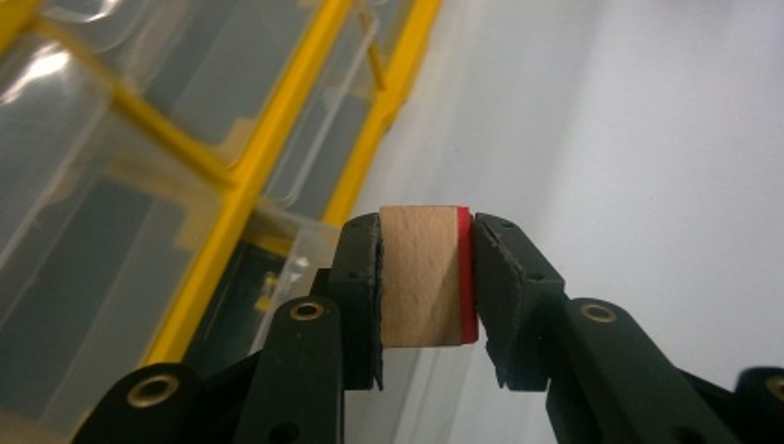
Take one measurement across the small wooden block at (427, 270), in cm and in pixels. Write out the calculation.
True size ≈ 2.9 cm
Edges: (427, 207), (429, 344)
Size in pixels = √((429 - 427)² + (344 - 207)²) = 137 px
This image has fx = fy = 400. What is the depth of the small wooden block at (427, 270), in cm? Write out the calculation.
Distance from the camera = focal length · true size / size in pixels = 400 · 2.9 / 137 = 8.5 cm
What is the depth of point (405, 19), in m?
0.293
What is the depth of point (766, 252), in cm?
23.1
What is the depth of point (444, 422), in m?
0.229
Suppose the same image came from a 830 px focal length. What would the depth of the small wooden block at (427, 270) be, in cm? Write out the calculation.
Distance from the camera = focal length · true size / size in pixels = 830 · 2.9 / 137 = 17.6 cm
